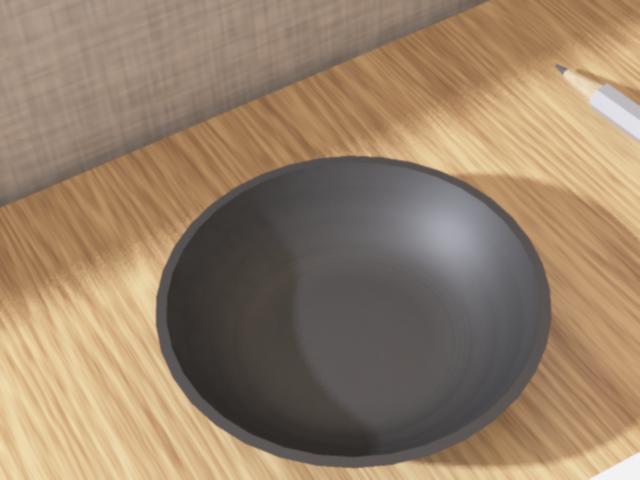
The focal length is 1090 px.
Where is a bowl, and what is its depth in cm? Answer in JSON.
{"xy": [353, 311], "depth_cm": 32.0}
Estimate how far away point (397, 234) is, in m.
0.33
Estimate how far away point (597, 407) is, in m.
0.30
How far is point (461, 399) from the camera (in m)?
0.29
